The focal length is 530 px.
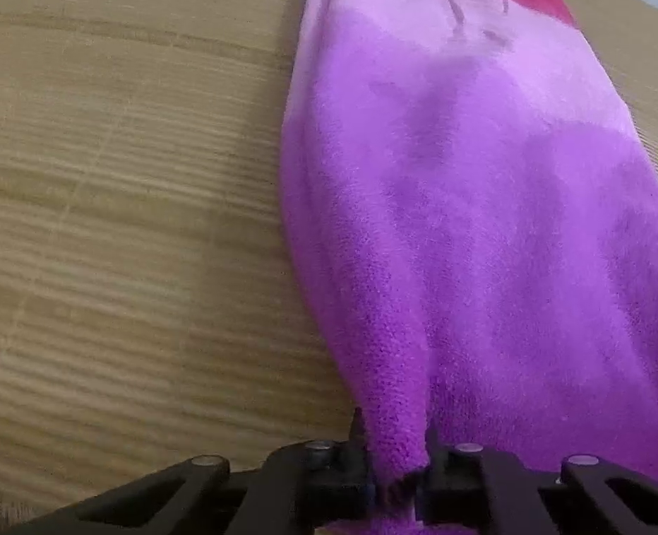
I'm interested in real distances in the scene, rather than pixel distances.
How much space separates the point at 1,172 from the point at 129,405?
0.127 meters

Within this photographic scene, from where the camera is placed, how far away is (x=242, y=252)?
0.214 meters

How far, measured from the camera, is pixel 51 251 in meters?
0.191

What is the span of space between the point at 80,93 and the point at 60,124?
26 mm

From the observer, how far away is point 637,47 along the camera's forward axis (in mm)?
505

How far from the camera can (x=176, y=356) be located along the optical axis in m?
0.181

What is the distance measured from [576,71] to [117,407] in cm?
37.1

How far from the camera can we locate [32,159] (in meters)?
0.214

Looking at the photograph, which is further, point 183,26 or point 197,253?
point 183,26

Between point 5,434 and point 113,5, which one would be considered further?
point 113,5

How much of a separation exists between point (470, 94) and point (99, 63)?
20.7 cm

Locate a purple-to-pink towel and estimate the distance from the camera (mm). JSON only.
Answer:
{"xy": [464, 190], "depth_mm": 235}

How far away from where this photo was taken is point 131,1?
303mm

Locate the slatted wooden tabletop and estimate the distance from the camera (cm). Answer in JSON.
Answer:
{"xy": [40, 148], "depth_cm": 21.8}

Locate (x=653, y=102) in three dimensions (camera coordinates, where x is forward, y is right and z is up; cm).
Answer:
(41.5, 29.9, 16.1)

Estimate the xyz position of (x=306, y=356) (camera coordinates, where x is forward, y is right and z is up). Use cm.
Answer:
(19.5, -0.9, -3.3)

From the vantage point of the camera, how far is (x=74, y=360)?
0.560 feet

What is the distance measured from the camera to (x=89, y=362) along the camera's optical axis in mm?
172

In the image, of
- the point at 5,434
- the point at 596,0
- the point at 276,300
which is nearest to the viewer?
the point at 5,434
